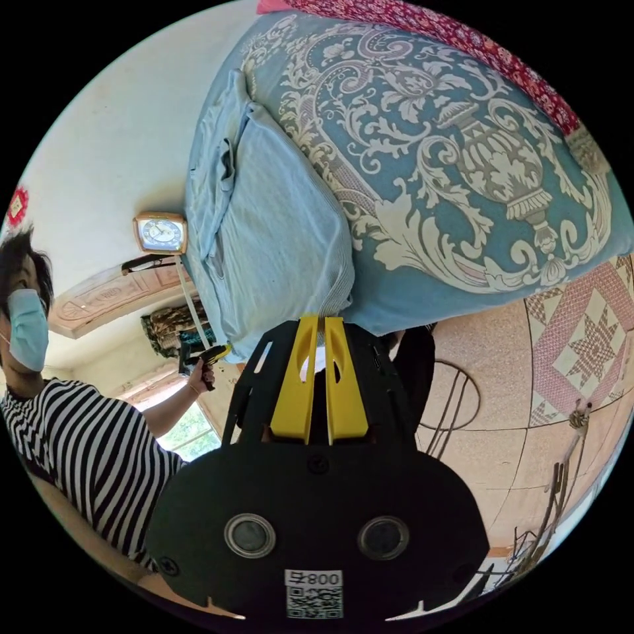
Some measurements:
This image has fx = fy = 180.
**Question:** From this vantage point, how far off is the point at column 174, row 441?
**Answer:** Approximately 2.513 metres.

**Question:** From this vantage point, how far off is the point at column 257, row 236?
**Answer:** Approximately 0.362 metres.

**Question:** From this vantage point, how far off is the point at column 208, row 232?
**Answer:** Approximately 0.574 metres.

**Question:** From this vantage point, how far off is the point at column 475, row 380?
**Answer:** Approximately 0.816 metres.

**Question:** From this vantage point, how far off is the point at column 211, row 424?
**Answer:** Approximately 2.946 metres.

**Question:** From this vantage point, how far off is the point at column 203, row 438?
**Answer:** Approximately 2.870 metres.

